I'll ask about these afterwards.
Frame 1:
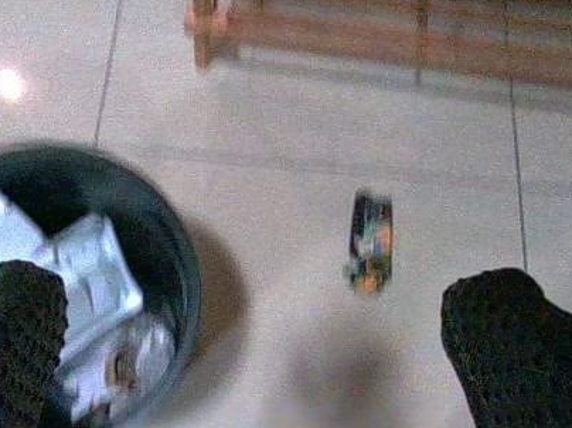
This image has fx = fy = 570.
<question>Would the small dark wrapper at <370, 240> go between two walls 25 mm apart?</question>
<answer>no</answer>
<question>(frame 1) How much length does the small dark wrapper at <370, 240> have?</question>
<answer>Best guess, 121 mm.</answer>
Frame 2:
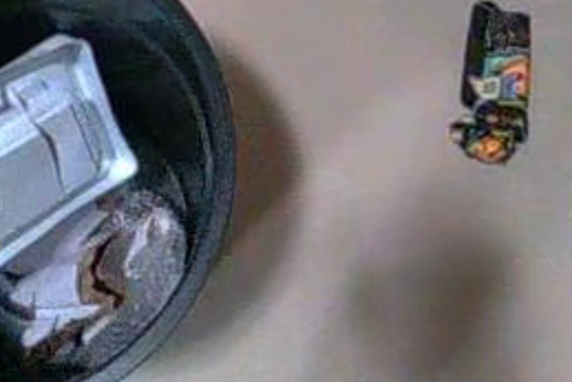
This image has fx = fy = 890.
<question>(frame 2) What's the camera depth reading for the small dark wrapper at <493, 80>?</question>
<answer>Around 667 mm.</answer>
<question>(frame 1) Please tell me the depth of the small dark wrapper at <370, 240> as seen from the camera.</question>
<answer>That's 663 mm.</answer>
